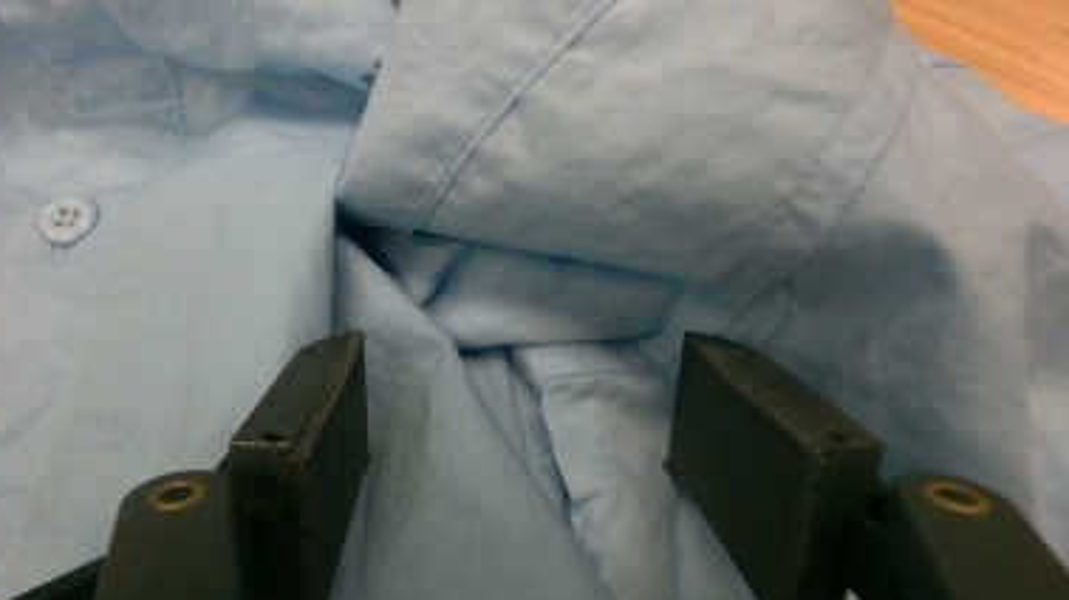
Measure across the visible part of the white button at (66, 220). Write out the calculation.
True size ≈ 1.0 cm
Edge pixels: (48, 239), (88, 199)
Apparent size = √((88 − 48)² + (239 − 199)²) = 57 px
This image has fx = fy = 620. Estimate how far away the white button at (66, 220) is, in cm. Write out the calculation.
Depth = focal length × true size ÷ apparent size = 620 × 1.0 ÷ 57 = 10.9 cm
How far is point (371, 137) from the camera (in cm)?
9.5
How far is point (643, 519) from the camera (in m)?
0.088
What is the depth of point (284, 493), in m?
0.069
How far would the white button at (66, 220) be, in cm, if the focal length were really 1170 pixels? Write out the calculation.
Depth = focal length × true size ÷ apparent size = 1170 × 1.0 ÷ 57 = 20.5 cm
